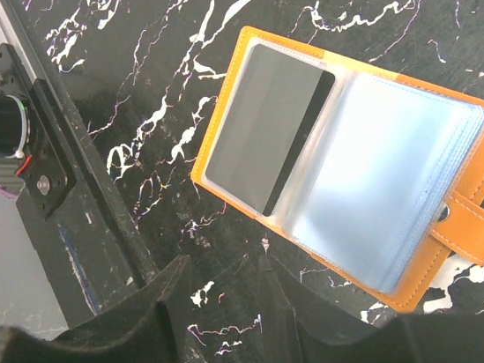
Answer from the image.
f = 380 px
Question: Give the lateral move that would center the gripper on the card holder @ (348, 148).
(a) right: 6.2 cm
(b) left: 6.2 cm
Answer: (a) right: 6.2 cm

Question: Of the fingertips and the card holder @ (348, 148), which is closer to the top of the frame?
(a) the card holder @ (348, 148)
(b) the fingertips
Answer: (a) the card holder @ (348, 148)

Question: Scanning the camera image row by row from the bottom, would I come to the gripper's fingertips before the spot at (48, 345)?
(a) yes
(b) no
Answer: (b) no

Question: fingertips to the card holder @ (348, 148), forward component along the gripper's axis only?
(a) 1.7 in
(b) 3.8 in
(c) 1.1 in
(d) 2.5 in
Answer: (d) 2.5 in

